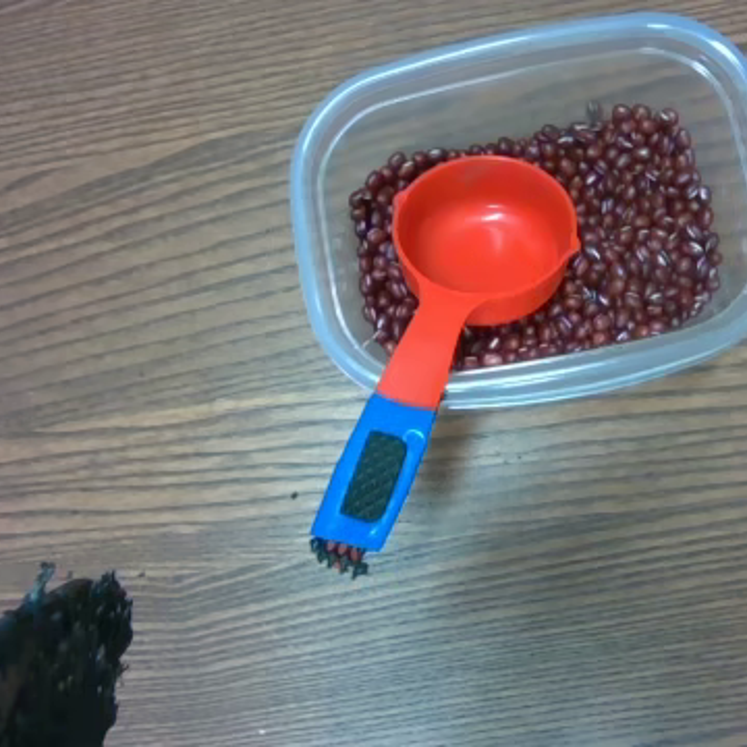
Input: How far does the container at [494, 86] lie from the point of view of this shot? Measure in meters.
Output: It's 0.234m away.
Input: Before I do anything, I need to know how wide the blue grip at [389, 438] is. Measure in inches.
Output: Approximately 0.9in.
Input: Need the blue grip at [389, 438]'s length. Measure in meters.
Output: Probably 0.043m.
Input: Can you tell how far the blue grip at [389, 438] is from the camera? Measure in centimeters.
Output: Estimated at 20.0cm.
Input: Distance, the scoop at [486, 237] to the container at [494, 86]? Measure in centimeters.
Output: Estimated: 5.5cm.
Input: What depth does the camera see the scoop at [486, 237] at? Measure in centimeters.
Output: Maybe 26.1cm.
